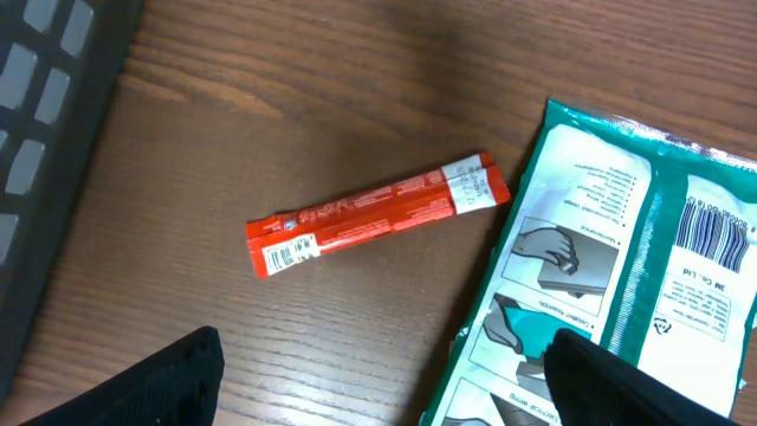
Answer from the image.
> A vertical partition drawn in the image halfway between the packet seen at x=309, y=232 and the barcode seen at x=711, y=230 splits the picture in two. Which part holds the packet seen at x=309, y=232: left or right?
Left.
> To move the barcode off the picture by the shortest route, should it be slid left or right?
Right.
